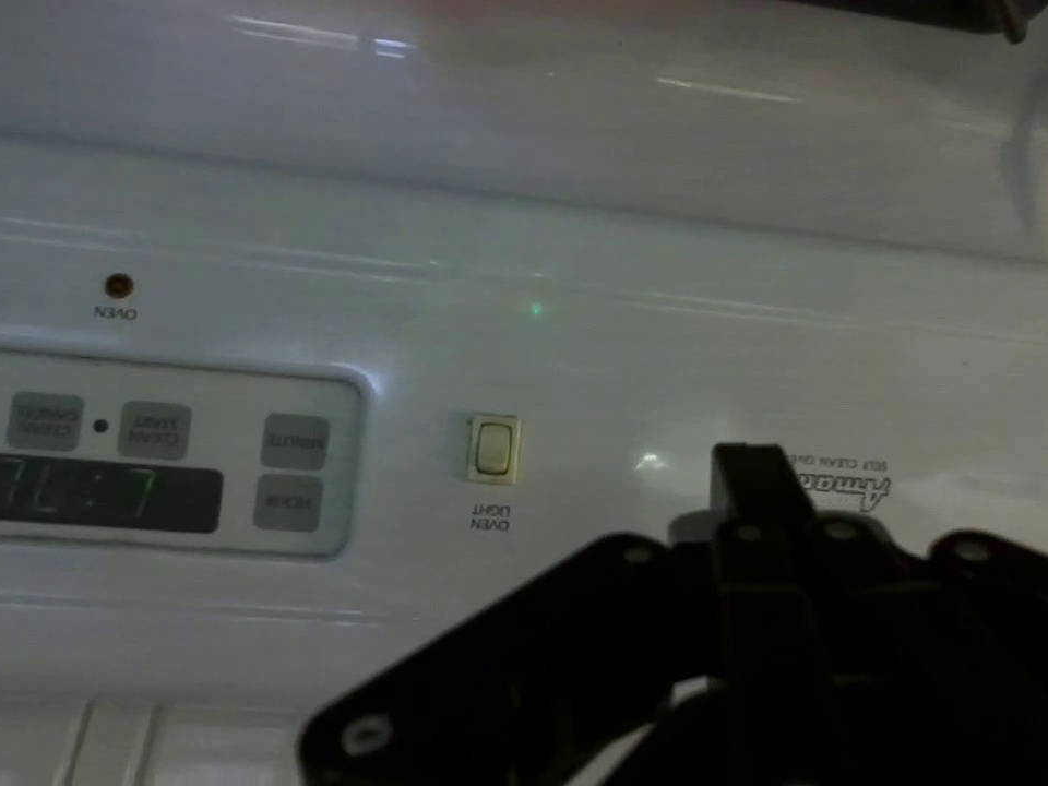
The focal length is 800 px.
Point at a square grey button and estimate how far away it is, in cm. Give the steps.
Pixel: (286, 492)
Opposite edges: (256, 500), (320, 505)
Size in the image = sqrt((320 - 256)**2 + (505 - 500)**2) = 64 px
Actual size ~ 1.9 cm
Distance = focal length * actual size / size in the image = 800 * 1.9 / 64 = 23.8 cm
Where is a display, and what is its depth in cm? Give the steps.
Pixel: (44, 489)
Opposite edges: (85, 526), (89, 460)
Size in the image = sqrt((89 - 85)**2 + (526 - 460)**2) = 66 px
Actual size ~ 1.9 cm
Distance = focal length * actual size / size in the image = 800 * 1.9 / 66 = 23.0 cm
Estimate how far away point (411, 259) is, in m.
0.250
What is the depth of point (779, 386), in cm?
26.1
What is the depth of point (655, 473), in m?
0.252
